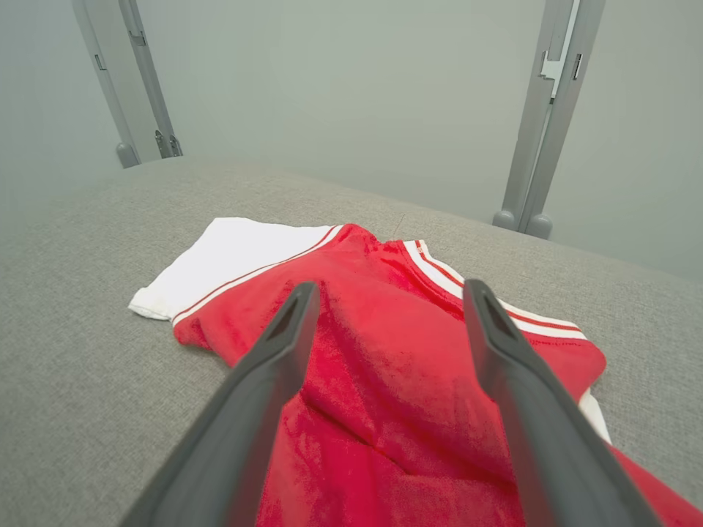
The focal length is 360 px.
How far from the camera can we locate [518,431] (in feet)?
0.219

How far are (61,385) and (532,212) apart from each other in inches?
26.64

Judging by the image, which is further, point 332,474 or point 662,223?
point 662,223

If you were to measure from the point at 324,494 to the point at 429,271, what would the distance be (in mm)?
162

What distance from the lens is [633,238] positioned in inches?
22.27

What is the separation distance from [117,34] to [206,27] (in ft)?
0.913

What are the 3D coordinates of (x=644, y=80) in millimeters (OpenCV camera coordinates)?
(404, -254, 457)

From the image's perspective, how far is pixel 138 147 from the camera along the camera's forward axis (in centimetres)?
106.0

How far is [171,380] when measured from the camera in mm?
224

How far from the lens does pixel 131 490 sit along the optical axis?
177 millimetres

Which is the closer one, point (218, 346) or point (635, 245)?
point (218, 346)

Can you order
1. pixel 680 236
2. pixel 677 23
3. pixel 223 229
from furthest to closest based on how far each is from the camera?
pixel 680 236 → pixel 677 23 → pixel 223 229

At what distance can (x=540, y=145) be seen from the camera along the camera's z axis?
574 millimetres

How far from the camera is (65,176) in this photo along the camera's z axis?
3.001ft

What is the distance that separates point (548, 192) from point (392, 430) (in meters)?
0.582

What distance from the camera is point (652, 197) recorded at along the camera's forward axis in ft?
1.705

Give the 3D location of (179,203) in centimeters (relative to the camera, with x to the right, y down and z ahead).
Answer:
(-19.5, -6.7, 41.9)

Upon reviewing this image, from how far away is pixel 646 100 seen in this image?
1.533 feet

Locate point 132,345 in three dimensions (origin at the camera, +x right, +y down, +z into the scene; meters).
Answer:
(-0.147, 0.055, 0.248)

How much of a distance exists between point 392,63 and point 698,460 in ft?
2.177

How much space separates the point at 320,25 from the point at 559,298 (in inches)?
26.06

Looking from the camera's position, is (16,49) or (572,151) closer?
(572,151)

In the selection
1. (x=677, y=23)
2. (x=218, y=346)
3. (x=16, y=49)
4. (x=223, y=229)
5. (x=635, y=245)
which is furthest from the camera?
(x=16, y=49)
